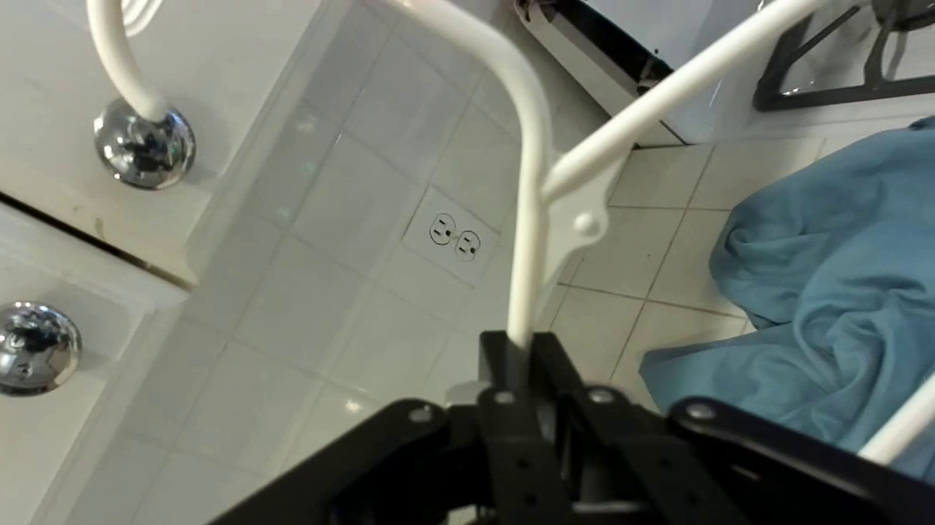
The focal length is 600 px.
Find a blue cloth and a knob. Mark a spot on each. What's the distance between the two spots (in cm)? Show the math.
Blue cloth: at (824, 272), depth ≈ 45.3 cm
Knob: at (23, 338), depth ≈ 19.4 cm
Gap in the image plane ≈ 43.6 cm
Depth gap = 45.3 − 19.4 = 25.9 cm
Distance = √(gap in the image plane² + depth gap²) = √(43.6² + 25.9²) = 50.7 cm
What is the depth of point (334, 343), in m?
0.596
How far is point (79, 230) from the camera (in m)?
0.220
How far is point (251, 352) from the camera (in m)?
0.551
